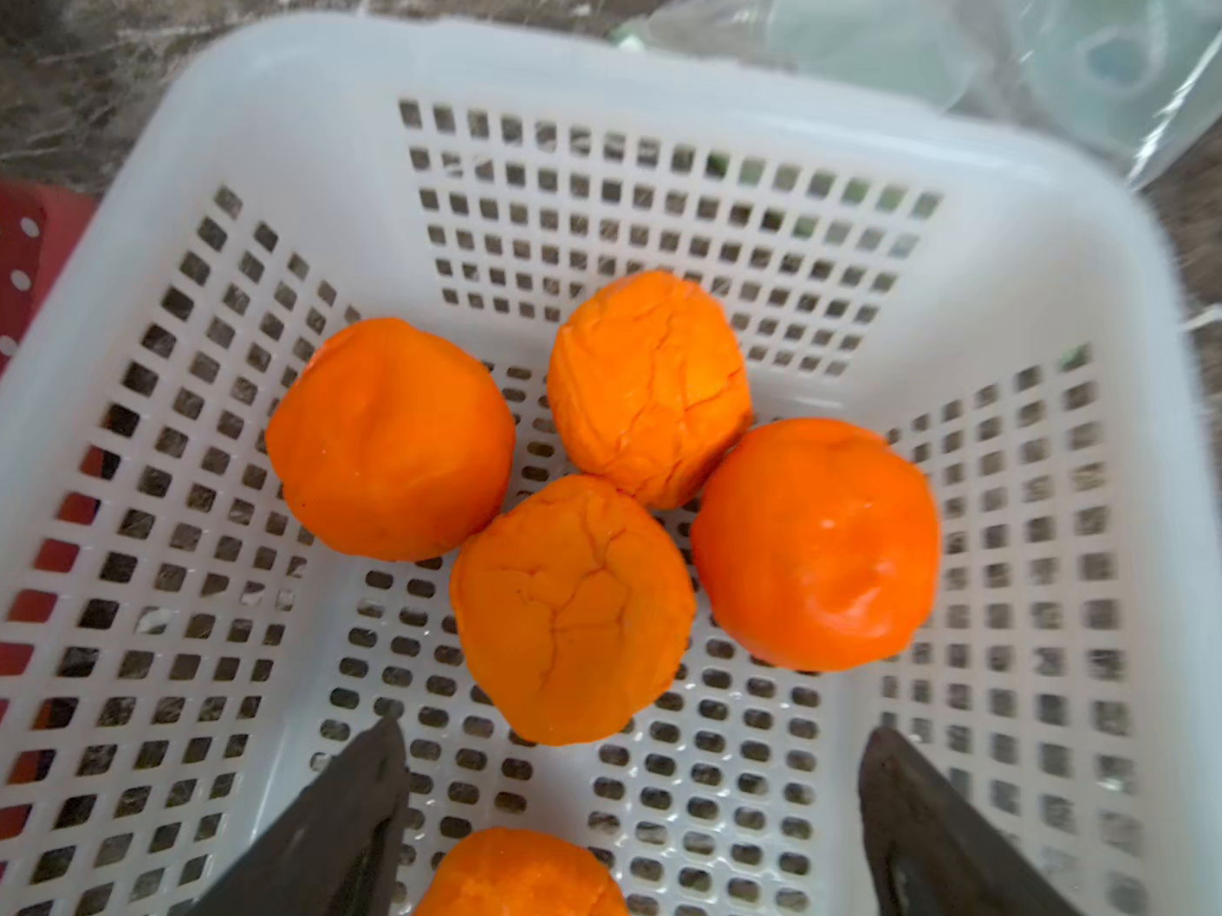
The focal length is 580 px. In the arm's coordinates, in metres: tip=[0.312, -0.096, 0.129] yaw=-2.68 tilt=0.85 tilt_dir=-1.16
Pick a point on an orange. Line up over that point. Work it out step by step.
Orange: at (814, 535)
Going straight down, the gripper lands at: (614, 730)
Gap right in the image ~ 0.052 m
Gap up in the image ~ 0.044 m
Image right, in the arm's axes = (cos(yaw), sin(yaw)) = (cos(-2.68), sin(-2.68)) = (-0.895, -0.445)
Image up, in the arm's axes = (-sin(yaw), cos(yaw)) = (0.445, -0.895)
Move = gap right * image right + gap up * image up = 0.052 * (-0.895, -0.445) + 0.044 * (0.445, -0.895) = (-0.027, -0.063) m
Goal = tip + move = (0.312, -0.096) + (-0.027, -0.063) = (0.285, -0.159) m
Distance to move = sqrt((-0.027)**2 + (-0.063)**2) = 0.069 m
Lined up to begin with (within 0.02 m)? 0.069 >= 0.02, so no
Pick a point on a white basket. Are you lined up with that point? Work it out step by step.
White basket: at (438, 175)
Going straight down, the gripper lands at: (614, 730)
Gap right in the image ~ -0.057 m
Gap up in the image ~ 0.152 m
Image right, in the arm's axes = (cos(yaw), sin(yaw)) = (cos(-2.68), sin(-2.68)) = (-0.895, -0.445)
Image up, in the arm's axes = (-sin(yaw), cos(yaw)) = (0.445, -0.895)
Move = gap right * image right + gap up * image up = -0.057 * (-0.895, -0.445) + 0.152 * (0.445, -0.895) = (0.119, -0.111) m
Goal = tip + move = (0.312, -0.096) + (0.119, -0.111) = (0.431, -0.207) m
Distance to move = sqrt(0.119**2 + (-0.111)**2) = 0.163 m
Lined up (within 0.02 m)? 0.163 >= 0.02, so no
